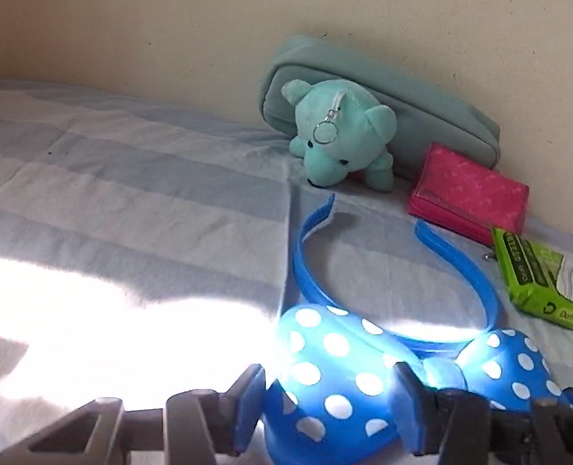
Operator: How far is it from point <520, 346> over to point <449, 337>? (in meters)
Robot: 0.039 m
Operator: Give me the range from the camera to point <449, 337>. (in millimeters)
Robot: 203 mm
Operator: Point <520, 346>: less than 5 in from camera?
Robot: no
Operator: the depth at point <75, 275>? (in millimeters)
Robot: 180 mm
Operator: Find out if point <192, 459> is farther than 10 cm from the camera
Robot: no
